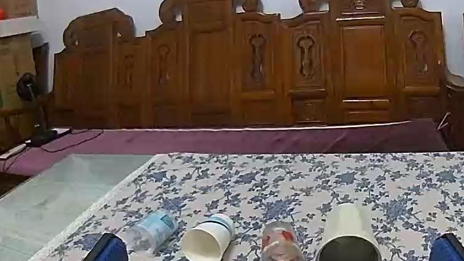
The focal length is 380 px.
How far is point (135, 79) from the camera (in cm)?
184.5
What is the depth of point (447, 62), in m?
1.53
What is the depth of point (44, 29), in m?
2.02
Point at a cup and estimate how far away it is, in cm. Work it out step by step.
Pixel: (204, 245)
Edges: (190, 229), (226, 248)
Span in the image = sqrt((226 - 190)^2 + (248 - 229)^2) = 41 px
Physical span ≈ 6.4 cm
Depth = focal length * physical span / span in the image = 380 * 6.4 / 41 = 59.3 cm
